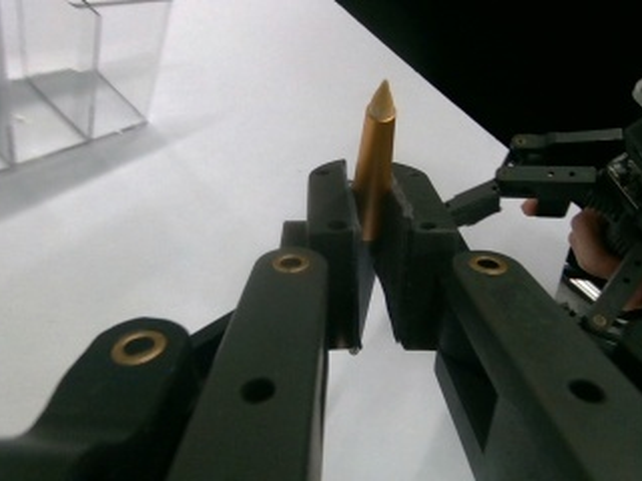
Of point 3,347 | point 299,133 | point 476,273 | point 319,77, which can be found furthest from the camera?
point 319,77

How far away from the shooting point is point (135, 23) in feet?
0.70

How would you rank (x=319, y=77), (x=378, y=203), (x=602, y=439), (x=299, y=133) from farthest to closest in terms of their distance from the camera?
1. (x=319, y=77)
2. (x=299, y=133)
3. (x=378, y=203)
4. (x=602, y=439)

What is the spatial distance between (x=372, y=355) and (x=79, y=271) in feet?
0.52

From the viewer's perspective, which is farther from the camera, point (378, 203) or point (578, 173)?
point (578, 173)

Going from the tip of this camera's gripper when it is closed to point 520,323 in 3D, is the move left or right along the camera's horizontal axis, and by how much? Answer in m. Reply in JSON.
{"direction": "right", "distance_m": 0.020}

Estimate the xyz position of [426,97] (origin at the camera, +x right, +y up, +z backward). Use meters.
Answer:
(0.118, 0.160, -0.479)

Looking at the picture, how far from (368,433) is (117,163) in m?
0.20

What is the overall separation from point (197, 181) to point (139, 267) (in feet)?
0.24

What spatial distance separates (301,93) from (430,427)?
0.28 metres

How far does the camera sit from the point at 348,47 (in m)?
0.47

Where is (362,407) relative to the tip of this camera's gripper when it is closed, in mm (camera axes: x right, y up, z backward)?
(13, -94, -124)

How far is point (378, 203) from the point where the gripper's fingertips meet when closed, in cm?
0.7

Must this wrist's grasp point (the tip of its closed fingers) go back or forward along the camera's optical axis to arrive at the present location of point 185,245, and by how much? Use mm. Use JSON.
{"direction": "forward", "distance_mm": 135}

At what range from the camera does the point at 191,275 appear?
0.23m

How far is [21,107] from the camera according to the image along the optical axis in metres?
0.20

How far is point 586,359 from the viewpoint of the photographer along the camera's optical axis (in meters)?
0.06

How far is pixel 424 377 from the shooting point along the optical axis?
259 mm

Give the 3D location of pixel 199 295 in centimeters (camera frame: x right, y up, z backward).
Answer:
(-6.2, -2.9, -22.8)

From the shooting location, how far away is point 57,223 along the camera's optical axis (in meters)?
0.22

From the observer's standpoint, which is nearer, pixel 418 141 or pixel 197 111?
pixel 197 111

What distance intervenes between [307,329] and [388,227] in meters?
0.04

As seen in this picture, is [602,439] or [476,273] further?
[476,273]

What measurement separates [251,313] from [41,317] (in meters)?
0.17

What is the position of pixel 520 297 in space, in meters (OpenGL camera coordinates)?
(0.032, -0.009, -0.068)

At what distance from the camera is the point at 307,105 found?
14.65 inches

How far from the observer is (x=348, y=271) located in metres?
0.09
